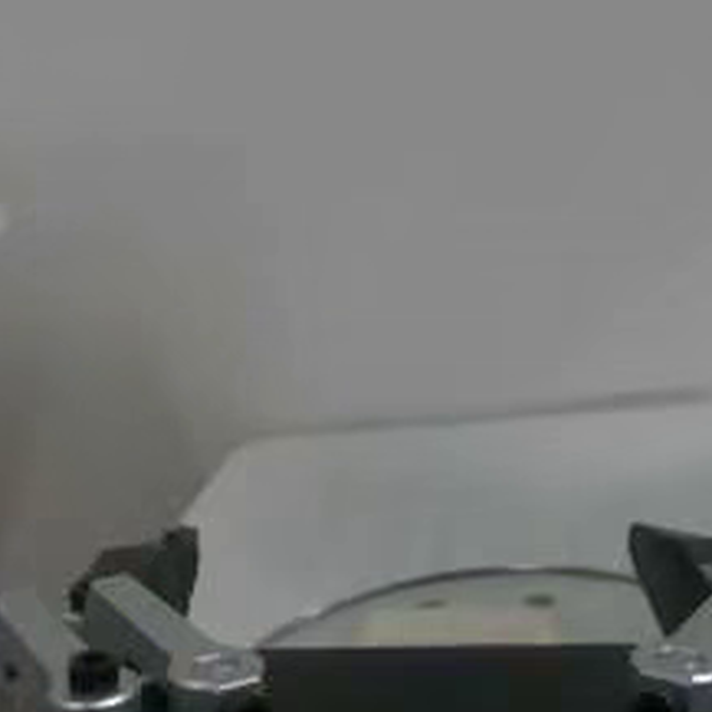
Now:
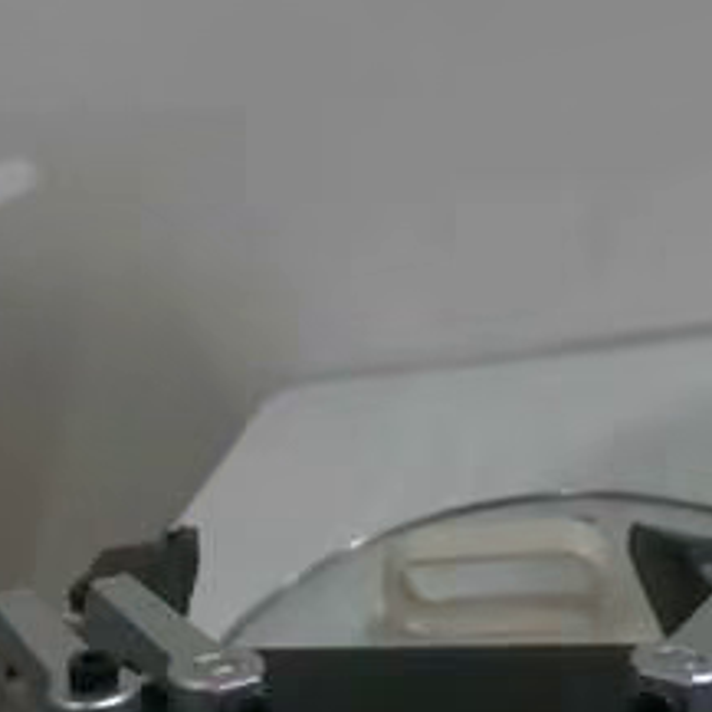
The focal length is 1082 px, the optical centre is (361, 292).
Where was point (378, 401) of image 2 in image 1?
[346, 458]
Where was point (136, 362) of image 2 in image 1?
[103, 408]
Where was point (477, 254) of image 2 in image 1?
[449, 312]
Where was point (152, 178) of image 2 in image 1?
[125, 225]
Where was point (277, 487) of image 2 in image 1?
[239, 546]
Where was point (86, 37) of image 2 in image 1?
[64, 82]
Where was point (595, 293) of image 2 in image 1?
[566, 355]
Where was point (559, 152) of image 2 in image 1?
[534, 214]
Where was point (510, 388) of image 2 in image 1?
[478, 450]
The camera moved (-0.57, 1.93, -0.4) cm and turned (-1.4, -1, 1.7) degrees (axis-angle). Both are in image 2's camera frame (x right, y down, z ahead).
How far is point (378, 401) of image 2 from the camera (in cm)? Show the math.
Same point in image 1: (346, 458)
Lens distortion: small
With the camera's turn undone = (346, 458) rotated by (1.4, 1, -1.7) degrees = (369, 431)
Shift in y = 431 - 401 = 30 px
Pixels from centre = 431 - 292 = 139 px
Depth = (focal length * move down - pixels from centre * move ahead) / shift = (1082 * 1.93 - 139 * (-0.4)) / 30 = (2088.26 - (-55.6)) / 30 = 2143.86 / 30 = 71.5 cm
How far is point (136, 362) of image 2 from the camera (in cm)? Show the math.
Same point in image 1: (103, 408)
Lens distortion: small
With the camera's turn undone = (103, 408) rotated by (1.4, 1, -1.7) degrees = (127, 388)
Shift in y = 388 - 362 = 26 px
Pixels from centre = 388 - 292 = 96 px
Depth = (focal length * move down - pixels from centre * move ahead) / shift = (1082 * 1.93 - 96 * (-0.4)) / 26 = (2088.26 - (-38.4)) / 26 = 2126.66 / 26 = 81.8 cm
